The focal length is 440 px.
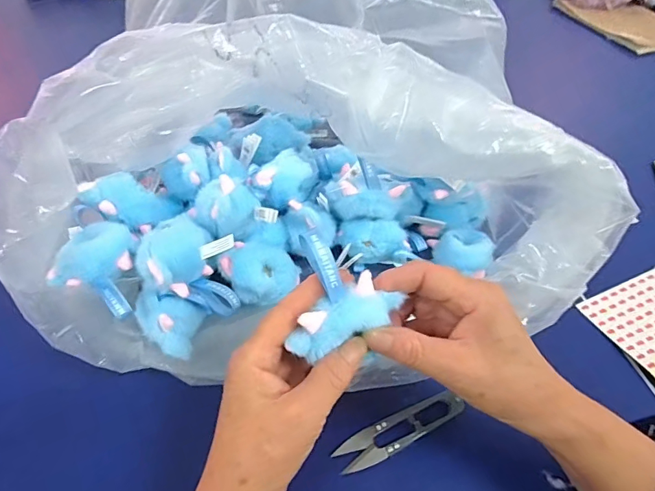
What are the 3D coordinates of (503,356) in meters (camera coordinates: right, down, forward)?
(0.097, 0.061, 0.251)

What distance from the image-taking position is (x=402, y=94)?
0.337 metres

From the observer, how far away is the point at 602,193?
0.326 metres

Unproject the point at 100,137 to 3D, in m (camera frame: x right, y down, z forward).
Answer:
(-0.175, -0.083, 0.323)

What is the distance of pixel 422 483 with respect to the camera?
31.0cm

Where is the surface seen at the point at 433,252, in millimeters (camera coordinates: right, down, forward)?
(98, 6, 419)

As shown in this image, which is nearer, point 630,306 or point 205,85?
point 205,85

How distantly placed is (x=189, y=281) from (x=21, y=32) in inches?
29.08

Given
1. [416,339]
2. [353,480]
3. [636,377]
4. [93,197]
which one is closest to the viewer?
[416,339]

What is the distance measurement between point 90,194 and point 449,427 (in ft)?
1.078

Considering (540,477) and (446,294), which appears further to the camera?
(540,477)

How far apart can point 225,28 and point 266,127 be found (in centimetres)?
14.5

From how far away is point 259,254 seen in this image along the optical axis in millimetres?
367

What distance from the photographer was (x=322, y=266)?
0.246 m

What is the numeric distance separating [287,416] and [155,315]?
150mm

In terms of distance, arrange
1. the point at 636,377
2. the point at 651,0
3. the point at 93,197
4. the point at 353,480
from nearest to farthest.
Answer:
the point at 353,480, the point at 93,197, the point at 636,377, the point at 651,0

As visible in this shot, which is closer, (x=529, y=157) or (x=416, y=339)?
(x=416, y=339)

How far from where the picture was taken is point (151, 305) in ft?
1.057

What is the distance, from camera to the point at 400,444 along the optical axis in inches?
12.61

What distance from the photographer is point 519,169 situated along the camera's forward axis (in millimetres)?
339

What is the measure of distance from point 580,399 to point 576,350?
15.5 cm

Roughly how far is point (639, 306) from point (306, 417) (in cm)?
34.8

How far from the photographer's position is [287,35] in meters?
0.309
